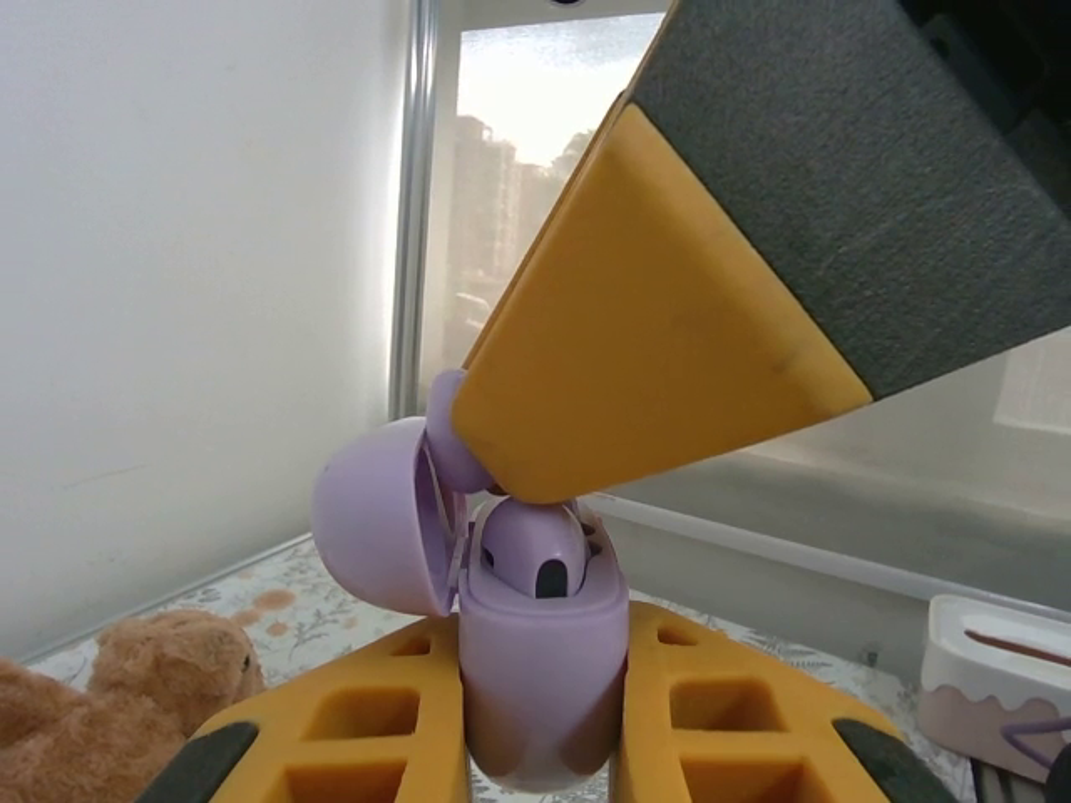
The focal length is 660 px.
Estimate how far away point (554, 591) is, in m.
0.076
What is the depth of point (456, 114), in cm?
90.9
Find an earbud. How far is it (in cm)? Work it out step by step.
Pixel: (532, 547)
Opposite edges: (481, 543), (586, 556)
Size in the image = sqrt((586 - 481)^2 + (556 - 543)^2) = 106 px
Actual size: about 1.3 cm
Distance = focal length * actual size / size in the image = 660 * 1.3 / 106 = 8.1 cm
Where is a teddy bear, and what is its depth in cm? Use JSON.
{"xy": [169, 670], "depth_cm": 42.8}
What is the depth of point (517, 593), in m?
0.077
